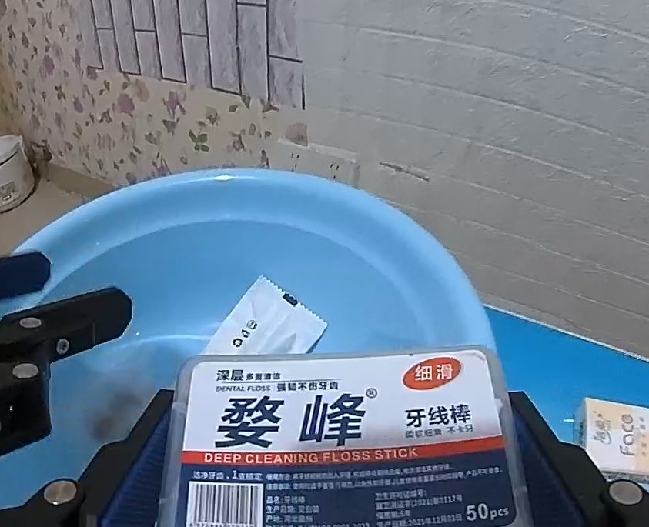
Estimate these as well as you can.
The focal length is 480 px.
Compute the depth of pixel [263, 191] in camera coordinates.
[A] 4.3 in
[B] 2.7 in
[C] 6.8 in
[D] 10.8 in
D
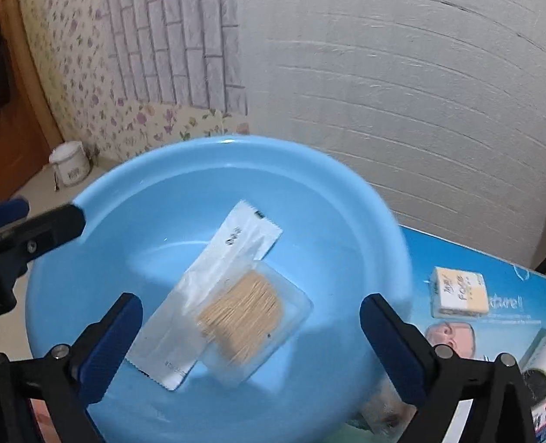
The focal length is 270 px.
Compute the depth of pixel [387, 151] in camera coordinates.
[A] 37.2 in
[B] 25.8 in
B
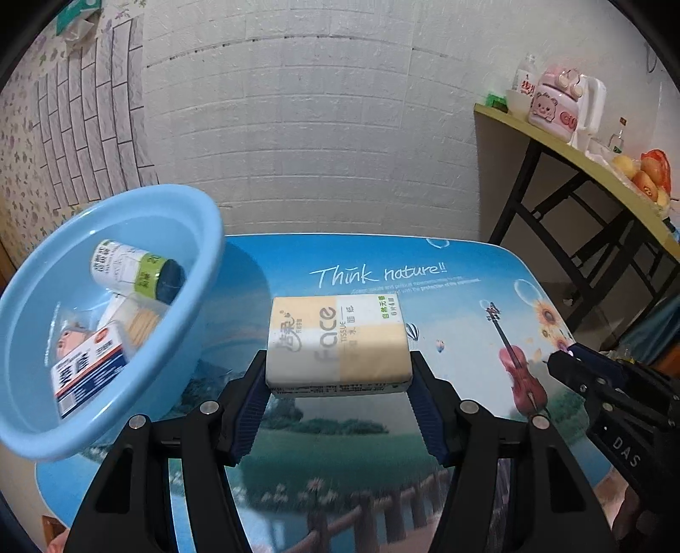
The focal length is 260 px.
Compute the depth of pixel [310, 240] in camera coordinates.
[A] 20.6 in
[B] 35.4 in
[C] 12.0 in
C
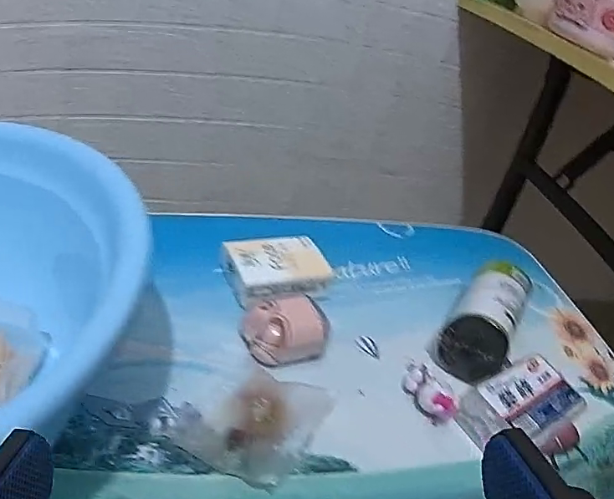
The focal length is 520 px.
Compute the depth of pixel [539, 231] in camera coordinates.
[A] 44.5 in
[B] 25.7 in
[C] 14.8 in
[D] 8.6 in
A
